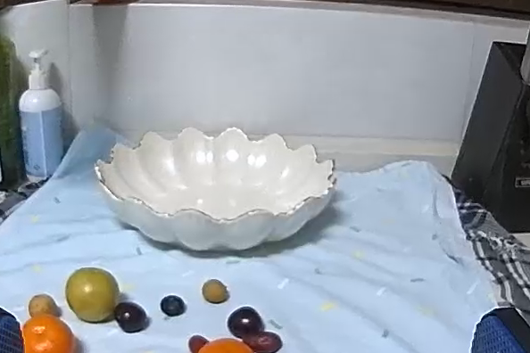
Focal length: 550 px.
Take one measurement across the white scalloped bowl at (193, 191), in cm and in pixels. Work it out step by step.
Physical span ≈ 27.0 cm
Edge pixels: (102, 189), (333, 189)
Span in pixels = 333 - 102 = 231 px
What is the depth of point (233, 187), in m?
0.727
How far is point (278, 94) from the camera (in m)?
0.776
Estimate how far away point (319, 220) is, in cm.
65.8
